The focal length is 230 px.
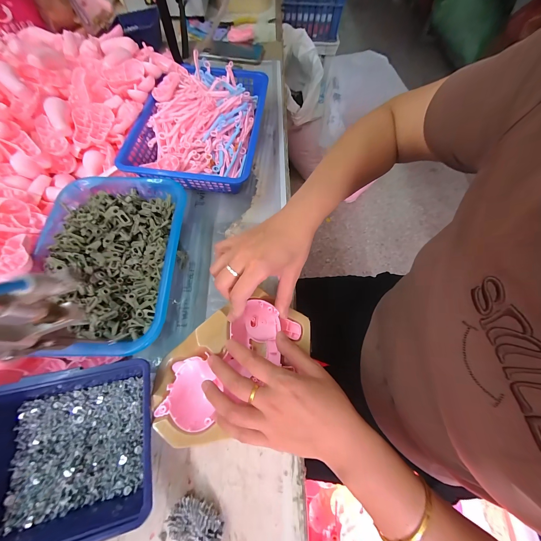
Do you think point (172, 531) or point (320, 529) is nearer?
point (172, 531)

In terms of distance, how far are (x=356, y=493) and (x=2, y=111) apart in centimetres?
62.5

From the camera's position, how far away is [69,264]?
291 millimetres

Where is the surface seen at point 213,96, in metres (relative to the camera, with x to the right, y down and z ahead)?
(-0.104, -0.318, 0.419)

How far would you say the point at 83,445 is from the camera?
25.2 cm

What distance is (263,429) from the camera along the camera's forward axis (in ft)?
0.701

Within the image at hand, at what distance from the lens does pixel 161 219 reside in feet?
1.148

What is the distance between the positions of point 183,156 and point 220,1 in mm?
619

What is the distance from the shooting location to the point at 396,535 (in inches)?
7.30

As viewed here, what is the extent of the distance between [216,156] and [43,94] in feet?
0.940

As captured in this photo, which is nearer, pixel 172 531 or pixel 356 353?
pixel 172 531

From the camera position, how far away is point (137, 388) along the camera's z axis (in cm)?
27.5

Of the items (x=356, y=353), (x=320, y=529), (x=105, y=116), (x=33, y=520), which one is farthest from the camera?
(x=320, y=529)

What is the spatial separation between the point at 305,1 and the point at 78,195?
4.201 feet

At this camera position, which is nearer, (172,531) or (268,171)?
(172,531)

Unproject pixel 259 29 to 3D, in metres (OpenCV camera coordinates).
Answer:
(-0.029, -0.660, 0.625)

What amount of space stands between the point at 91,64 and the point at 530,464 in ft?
2.423

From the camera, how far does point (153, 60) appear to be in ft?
1.370

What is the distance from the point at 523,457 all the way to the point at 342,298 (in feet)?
1.328

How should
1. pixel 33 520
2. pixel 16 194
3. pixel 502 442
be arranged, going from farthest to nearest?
pixel 16 194 > pixel 33 520 > pixel 502 442

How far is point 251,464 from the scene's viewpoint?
267 mm

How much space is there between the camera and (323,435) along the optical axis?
0.677ft

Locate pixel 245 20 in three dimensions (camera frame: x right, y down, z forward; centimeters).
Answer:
(-7.2, -71.2, 65.0)
